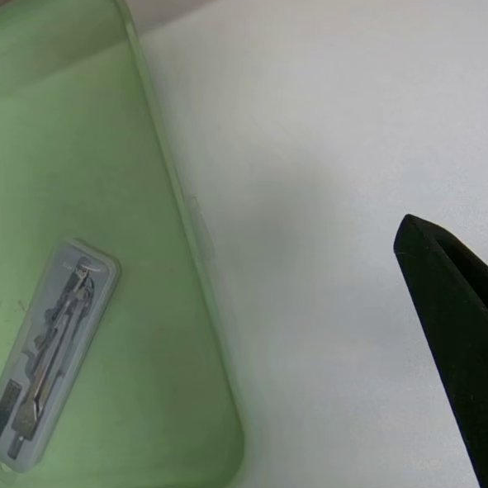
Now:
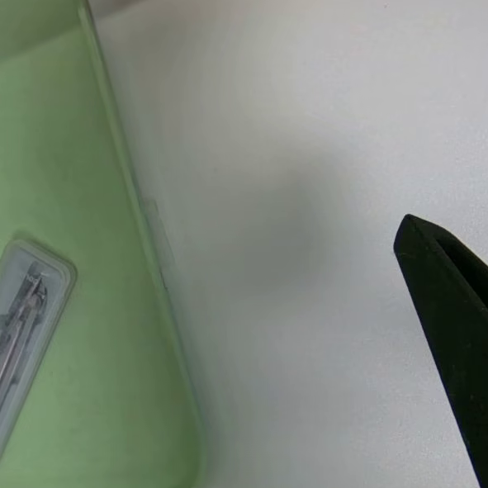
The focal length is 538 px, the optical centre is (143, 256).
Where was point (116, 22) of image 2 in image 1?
[158, 36]
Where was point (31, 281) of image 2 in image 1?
[79, 275]
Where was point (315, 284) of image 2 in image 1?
[351, 269]
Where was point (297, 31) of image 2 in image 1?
[327, 40]
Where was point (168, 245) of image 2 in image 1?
[208, 239]
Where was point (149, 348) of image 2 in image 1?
[192, 337]
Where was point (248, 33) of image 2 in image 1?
[282, 43]
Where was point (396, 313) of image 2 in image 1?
hidden
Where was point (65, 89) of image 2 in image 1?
[110, 98]
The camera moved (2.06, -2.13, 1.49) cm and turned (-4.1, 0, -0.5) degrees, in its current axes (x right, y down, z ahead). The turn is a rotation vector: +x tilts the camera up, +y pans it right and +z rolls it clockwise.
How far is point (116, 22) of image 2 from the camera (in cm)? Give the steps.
Match in image 1: (158, 36)
Lens distortion: small
With the camera's turn undone = (158, 36) rotated by (4.1, 0, 0.5) degrees = (161, -10)
Disparity in x = 161 - 116 = 45 px
Pixels from centre = 161 - 143 = 18 px
Depth = (focal length * move right - pixels from centre * move ahead) / disparity = (538 * 2.06 - 18 * 1.49) / 45 = (1108.28 - 26.82) / 45 = 1081.46 / 45 = 24.0 cm
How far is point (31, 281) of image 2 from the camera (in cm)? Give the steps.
Match in image 1: (79, 275)
Lens distortion: small
With the camera's turn undone = (79, 275) rotated by (4.1, 0, 0.5) degrees = (79, 236)
Disparity in x = 79 - 31 = 48 px
Pixels from centre = 79 - 143 = -64 px
Depth = (focal length * move right - pixels from centre * move ahead) / disparity = (538 * 2.06 - (-64) * 1.49) / 48 = (1108.28 - (-95.36)) / 48 = 1203.64 / 48 = 25.1 cm
